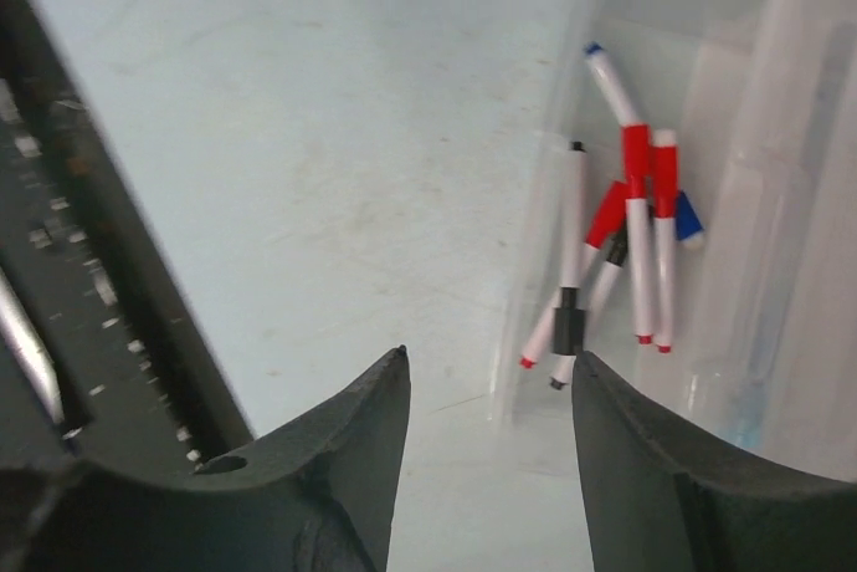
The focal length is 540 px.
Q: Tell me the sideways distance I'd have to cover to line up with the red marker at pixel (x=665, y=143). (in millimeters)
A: 80 millimeters right
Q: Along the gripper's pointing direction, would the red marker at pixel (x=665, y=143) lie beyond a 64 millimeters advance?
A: yes
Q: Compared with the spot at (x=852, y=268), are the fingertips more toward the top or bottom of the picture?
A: bottom
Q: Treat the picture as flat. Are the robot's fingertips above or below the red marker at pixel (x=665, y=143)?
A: below
